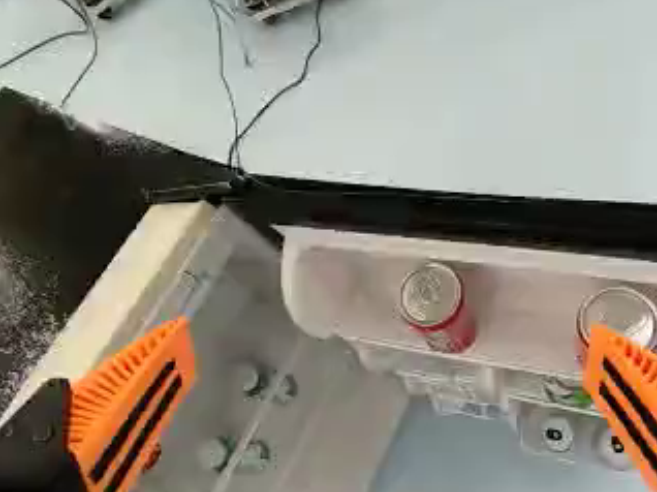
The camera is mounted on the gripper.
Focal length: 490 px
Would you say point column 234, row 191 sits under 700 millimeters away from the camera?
yes

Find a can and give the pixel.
column 618, row 309

